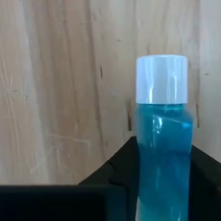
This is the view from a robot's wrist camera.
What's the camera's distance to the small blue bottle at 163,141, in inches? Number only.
3.3
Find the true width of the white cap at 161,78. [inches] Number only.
0.9
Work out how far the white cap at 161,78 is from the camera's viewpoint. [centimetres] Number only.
8.8
